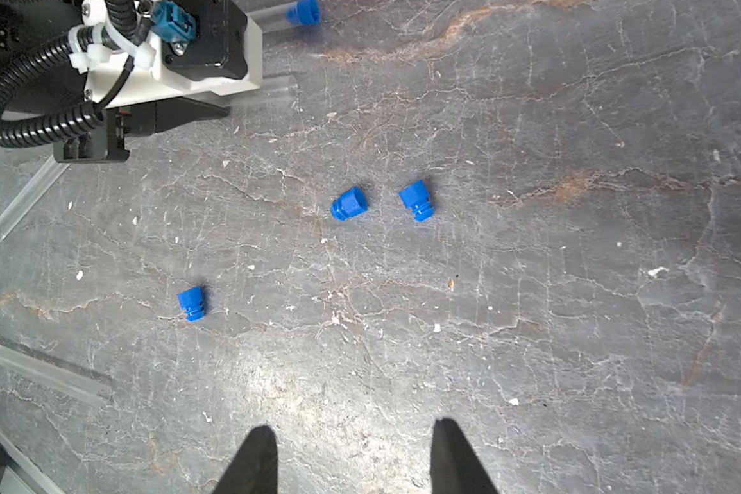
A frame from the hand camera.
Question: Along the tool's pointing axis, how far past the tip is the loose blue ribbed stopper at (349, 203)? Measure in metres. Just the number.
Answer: 0.180

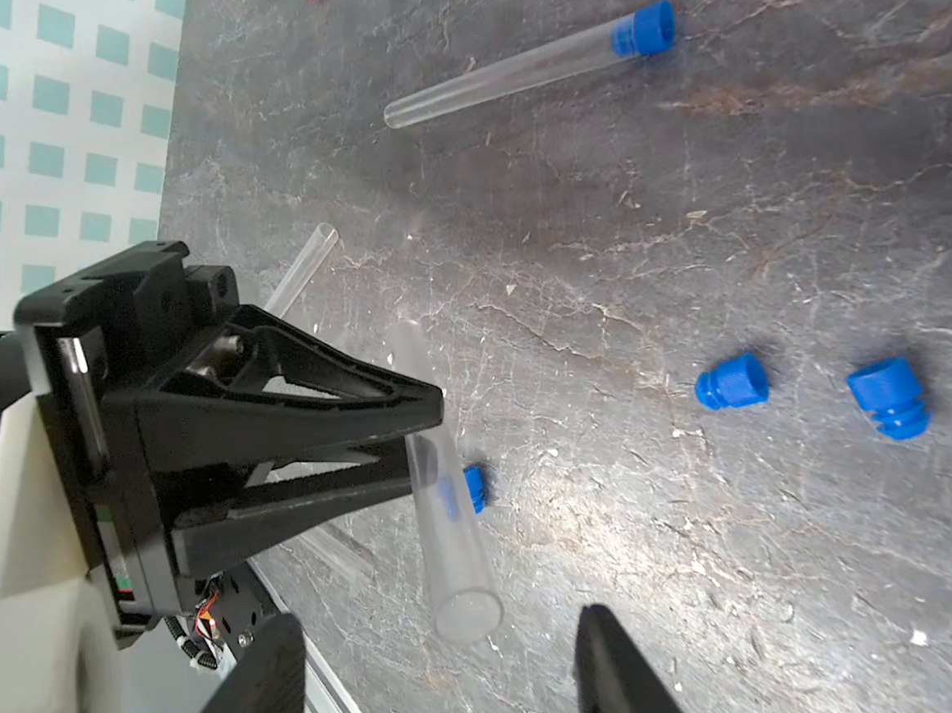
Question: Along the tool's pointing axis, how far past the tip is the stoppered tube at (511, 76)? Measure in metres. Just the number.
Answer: 0.232

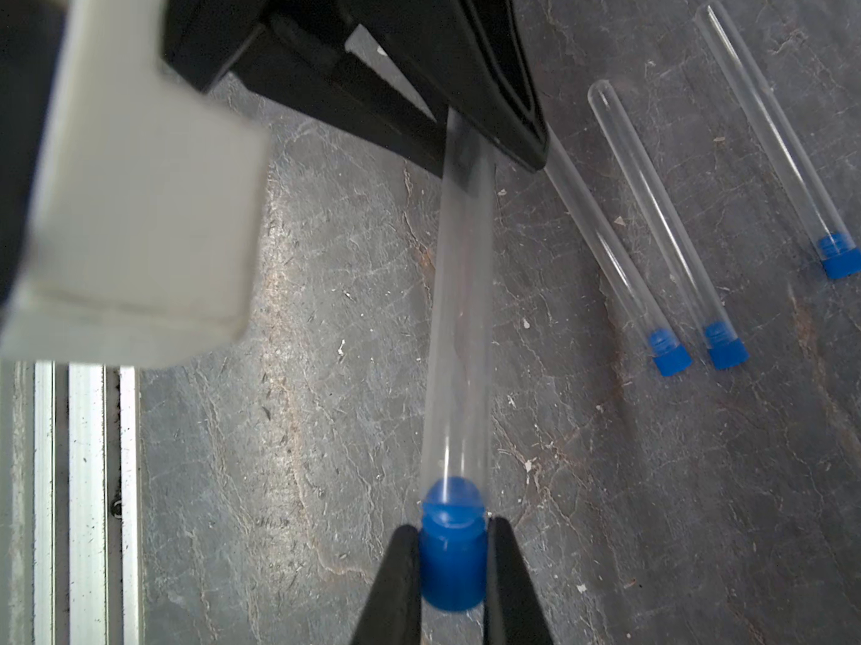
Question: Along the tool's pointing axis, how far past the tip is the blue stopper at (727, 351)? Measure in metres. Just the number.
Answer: 0.128

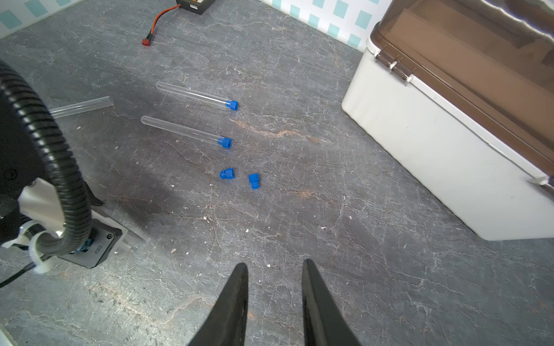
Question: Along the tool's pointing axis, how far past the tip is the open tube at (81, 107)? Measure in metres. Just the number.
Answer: 0.279

